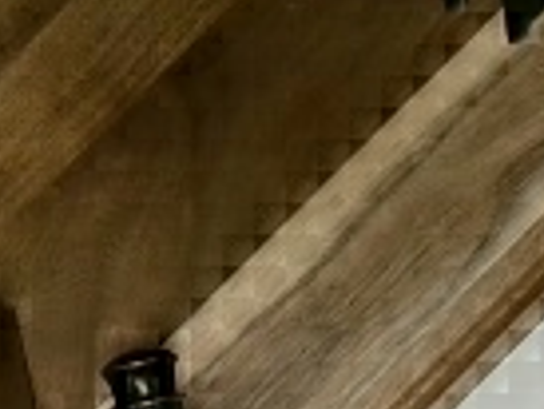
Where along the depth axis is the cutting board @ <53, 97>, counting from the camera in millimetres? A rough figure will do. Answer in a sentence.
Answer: The cutting board @ <53, 97> sits 458 millimeters from the camera.
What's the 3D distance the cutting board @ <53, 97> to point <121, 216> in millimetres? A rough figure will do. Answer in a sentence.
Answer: Point <121, 216> lies at a distance from the cutting board @ <53, 97> of about 52 millimeters.
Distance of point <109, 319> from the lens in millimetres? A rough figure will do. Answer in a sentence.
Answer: Along the camera's viewing axis, point <109, 319> is 446 millimeters out.
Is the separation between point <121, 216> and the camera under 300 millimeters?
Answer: no
